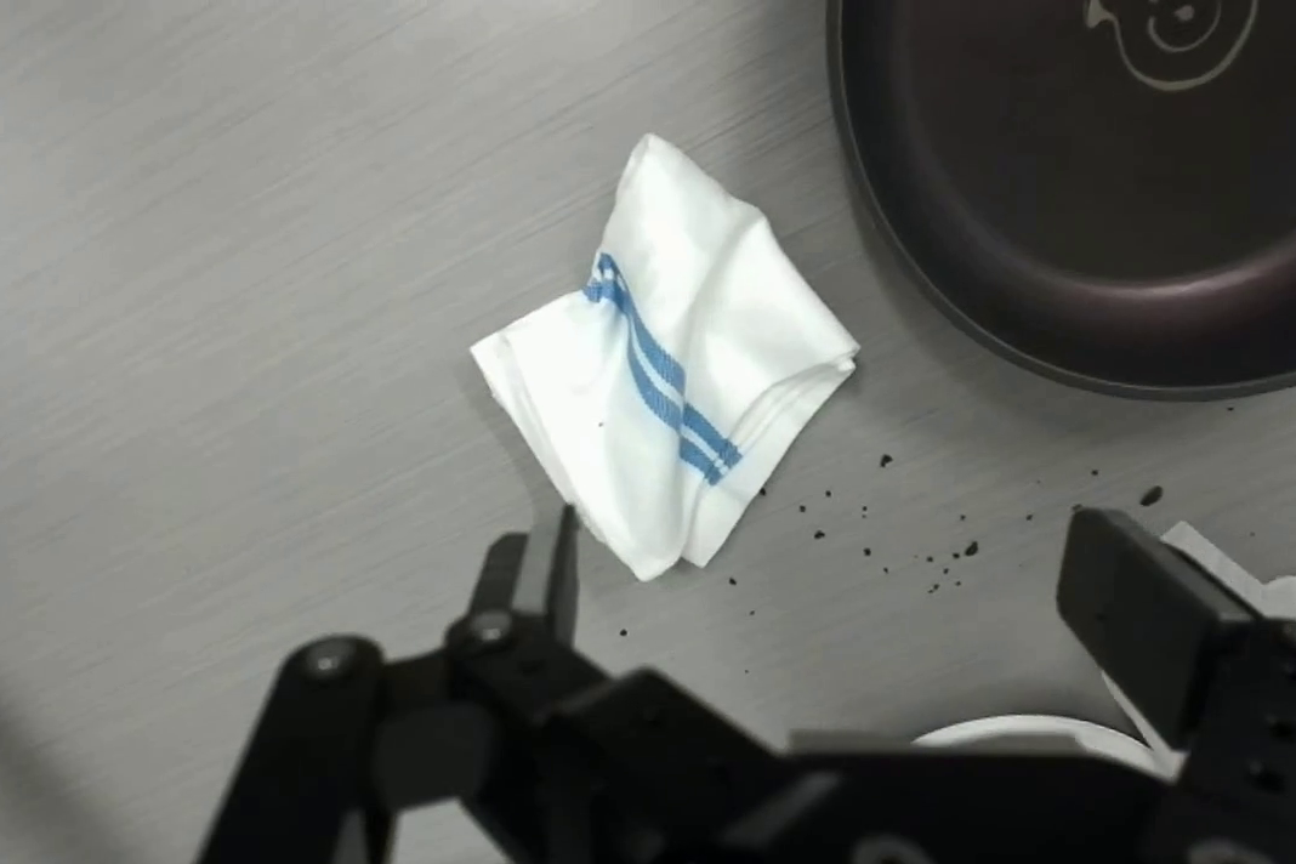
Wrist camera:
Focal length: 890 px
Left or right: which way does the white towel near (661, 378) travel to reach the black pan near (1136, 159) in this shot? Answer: right
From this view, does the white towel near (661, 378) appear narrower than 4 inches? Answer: nope
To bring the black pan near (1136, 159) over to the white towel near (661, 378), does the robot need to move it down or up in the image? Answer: down
